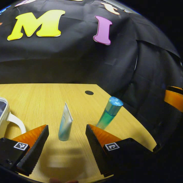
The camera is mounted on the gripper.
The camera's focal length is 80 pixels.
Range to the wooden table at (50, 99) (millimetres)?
Approximately 312 mm.
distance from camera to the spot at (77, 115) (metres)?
Approximately 0.273 m.
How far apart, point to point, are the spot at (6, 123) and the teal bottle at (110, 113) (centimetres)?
Approximately 25.9 cm.
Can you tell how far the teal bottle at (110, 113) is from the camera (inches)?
Approximately 6.5 in.
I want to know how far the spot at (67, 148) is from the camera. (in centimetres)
Approximately 14.9 cm.
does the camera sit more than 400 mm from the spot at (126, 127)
No.
